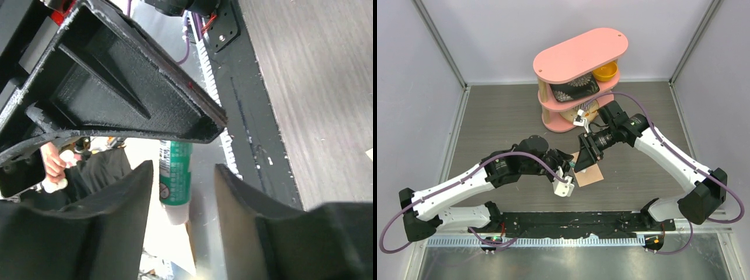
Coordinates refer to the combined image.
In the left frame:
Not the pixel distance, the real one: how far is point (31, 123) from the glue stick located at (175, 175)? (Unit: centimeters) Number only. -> 8.1
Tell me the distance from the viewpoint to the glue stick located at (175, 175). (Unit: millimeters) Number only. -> 125
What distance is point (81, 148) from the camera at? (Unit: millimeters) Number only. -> 978
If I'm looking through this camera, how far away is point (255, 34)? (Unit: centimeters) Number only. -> 38.1
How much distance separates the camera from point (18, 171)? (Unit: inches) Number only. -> 6.5
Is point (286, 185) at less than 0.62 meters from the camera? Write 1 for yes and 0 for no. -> 1
